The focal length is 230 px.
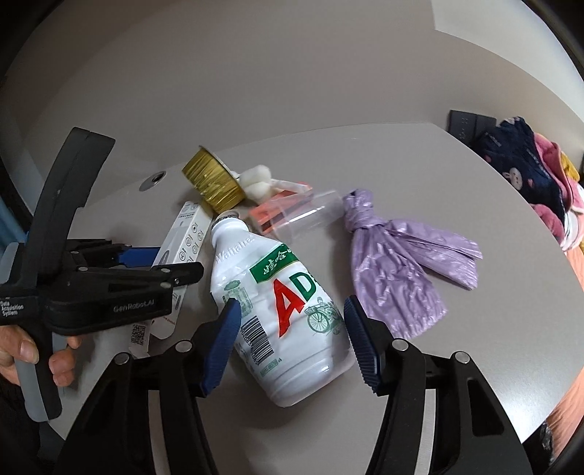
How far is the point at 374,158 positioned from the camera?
276mm

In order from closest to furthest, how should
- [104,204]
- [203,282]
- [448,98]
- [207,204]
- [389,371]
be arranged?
1. [389,371]
2. [203,282]
3. [207,204]
4. [448,98]
5. [104,204]

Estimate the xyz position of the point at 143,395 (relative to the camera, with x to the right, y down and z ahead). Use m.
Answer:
(-0.052, 0.051, 0.052)

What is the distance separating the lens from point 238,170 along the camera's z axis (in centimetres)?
31.1

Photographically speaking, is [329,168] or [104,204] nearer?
[329,168]

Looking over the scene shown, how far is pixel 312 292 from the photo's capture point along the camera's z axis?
0.112 m

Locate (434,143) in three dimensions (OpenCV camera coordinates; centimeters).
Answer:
(23.7, -17.2, 29.3)

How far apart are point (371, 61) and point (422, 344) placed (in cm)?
41.2

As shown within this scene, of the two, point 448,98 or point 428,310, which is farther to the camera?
point 448,98

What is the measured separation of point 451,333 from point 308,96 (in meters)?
0.387

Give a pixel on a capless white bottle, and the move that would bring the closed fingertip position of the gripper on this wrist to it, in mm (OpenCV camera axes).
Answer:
(288,311), offset (-3, -6, -24)

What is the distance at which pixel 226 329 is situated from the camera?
0.087 meters

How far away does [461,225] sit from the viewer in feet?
0.580

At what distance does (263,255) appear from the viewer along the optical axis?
132 millimetres

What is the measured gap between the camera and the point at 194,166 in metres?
0.196

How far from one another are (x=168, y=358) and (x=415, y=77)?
0.499 m

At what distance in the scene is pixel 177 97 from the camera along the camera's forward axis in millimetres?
289

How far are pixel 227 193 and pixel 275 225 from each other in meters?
0.058
